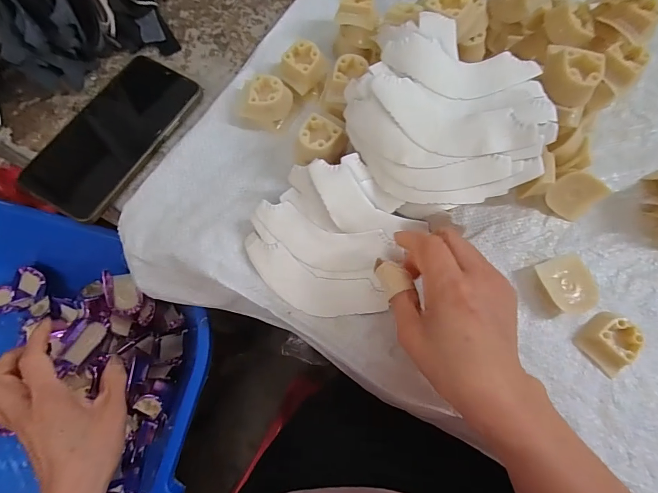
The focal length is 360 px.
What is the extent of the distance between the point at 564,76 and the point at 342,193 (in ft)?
0.60

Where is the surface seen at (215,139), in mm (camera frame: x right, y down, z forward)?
(-104, -98, 332)

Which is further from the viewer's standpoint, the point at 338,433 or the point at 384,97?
the point at 338,433

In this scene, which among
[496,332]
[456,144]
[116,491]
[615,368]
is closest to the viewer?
[496,332]

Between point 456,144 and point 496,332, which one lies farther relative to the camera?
point 456,144

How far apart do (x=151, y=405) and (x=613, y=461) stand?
434mm

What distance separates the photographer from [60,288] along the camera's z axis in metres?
0.50

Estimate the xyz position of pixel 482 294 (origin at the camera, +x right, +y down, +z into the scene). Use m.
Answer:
(0.086, 0.027, 0.202)

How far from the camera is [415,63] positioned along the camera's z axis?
262 mm

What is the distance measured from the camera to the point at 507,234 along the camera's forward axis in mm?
317

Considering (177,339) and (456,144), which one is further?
(177,339)

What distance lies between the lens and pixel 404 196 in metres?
0.27

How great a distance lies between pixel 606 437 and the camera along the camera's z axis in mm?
273

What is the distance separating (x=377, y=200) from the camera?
0.906ft

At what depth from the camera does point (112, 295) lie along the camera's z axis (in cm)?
42.2

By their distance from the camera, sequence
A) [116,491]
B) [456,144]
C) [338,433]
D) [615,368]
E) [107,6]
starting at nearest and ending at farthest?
[456,144] → [615,368] → [107,6] → [338,433] → [116,491]

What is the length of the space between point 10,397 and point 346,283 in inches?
10.69

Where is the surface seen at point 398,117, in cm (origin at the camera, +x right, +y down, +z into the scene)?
(4.9, -9.2, 25.8)

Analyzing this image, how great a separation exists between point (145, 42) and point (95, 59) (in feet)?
0.17

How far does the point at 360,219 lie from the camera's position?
0.28 meters

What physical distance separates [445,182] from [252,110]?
0.18 m

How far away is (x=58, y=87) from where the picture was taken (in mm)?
346

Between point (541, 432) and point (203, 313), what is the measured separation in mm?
302
